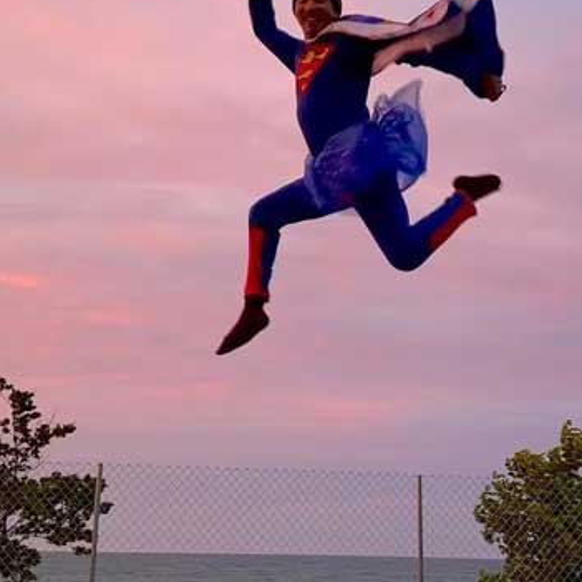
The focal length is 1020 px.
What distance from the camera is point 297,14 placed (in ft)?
12.4

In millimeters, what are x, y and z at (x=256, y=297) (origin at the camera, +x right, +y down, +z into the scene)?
(-120, 22, 3601)

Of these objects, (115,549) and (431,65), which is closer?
(431,65)

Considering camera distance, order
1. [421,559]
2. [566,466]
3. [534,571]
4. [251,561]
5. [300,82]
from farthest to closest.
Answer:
[251,561], [566,466], [534,571], [421,559], [300,82]

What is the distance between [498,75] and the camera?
306 cm

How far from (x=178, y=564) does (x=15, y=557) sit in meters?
73.5

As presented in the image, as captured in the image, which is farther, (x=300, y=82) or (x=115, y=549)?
(x=115, y=549)

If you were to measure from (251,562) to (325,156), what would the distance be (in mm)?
78401

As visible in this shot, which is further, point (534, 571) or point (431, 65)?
point (534, 571)

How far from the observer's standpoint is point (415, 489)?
22.9 ft

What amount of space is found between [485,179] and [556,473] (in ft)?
26.9

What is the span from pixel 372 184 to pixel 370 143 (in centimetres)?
14

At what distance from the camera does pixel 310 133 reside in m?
3.60

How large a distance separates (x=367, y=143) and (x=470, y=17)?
2.06 feet

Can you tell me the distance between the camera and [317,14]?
3.74m

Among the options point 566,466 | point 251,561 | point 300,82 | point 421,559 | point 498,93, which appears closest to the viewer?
point 498,93

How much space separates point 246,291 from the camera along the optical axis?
3623mm

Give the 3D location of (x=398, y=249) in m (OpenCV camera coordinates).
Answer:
(0.37, -0.14, 3.53)

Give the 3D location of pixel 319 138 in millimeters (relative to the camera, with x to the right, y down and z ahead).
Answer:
(99, -532, 3568)

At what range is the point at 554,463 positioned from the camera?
11316 mm

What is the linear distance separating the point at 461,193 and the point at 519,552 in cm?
587

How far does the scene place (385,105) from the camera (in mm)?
3540

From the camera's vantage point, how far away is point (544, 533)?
9177mm
